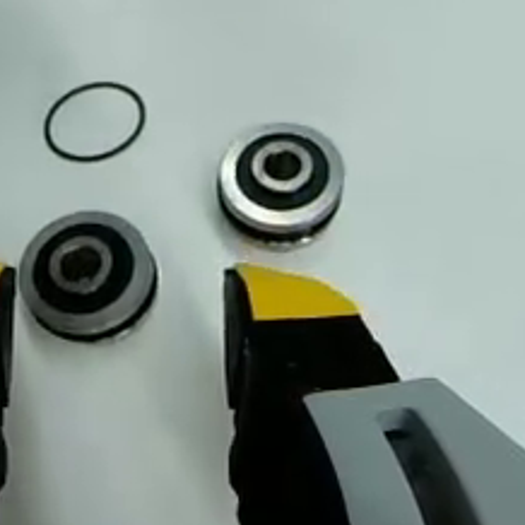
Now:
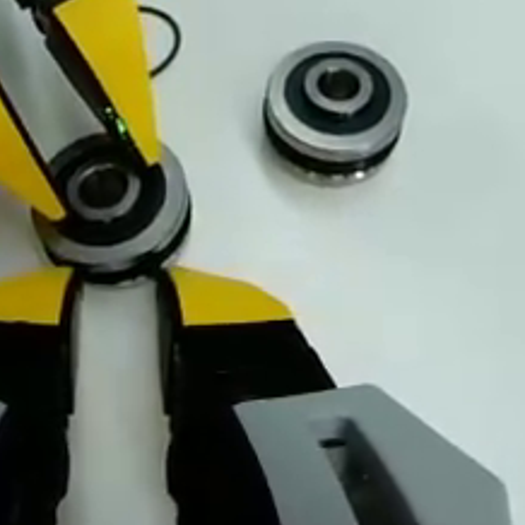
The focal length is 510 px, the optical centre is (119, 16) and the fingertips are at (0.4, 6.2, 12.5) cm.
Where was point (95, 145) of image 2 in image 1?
[73, 224]
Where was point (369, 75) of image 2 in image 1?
[310, 155]
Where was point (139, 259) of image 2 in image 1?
[114, 324]
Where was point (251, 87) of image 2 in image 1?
[209, 161]
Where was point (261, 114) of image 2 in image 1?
[215, 191]
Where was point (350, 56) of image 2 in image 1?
[294, 137]
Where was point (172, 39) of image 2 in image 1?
[137, 113]
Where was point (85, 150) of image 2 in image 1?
[65, 228]
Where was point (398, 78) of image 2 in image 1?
[337, 155]
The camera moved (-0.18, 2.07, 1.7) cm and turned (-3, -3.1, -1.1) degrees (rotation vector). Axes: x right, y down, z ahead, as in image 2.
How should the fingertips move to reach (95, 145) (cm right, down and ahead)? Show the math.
In image 1: (73, 224)
Lens distortion: too large to triangulate
Estimated depth ≈ 13.7 cm
Right of the camera = (x - centre x) * depth / focal length = (95 - 119) * 13.7 / 510 = -0.6 cm
Down from the camera = (y - centre y) * depth / focal length = (145 - 16) * 13.7 / 510 = 3.5 cm
From the fingertips = (right, down, depth) - fingertips = (-0.6, 3.5, 13.7) - (0.4, 6.2, 12.5) = (-1.0, -2.7, 1.2) cm
Between the fingers? no
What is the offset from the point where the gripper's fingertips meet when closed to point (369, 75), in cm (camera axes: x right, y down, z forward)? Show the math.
In image 1: (310, 155)
Lens distortion: too large to triangulate
Estimated depth ≈ 13.2 cm
Right of the camera ≈ 7.1 cm
Down from the camera ≈ 1.7 cm
From the fingertips = (right, down, depth) - fingertips = (7.1, 1.7, 13.2) - (0.4, 6.2, 12.5) = (6.7, -4.5, 0.7) cm
Between the fingers? no
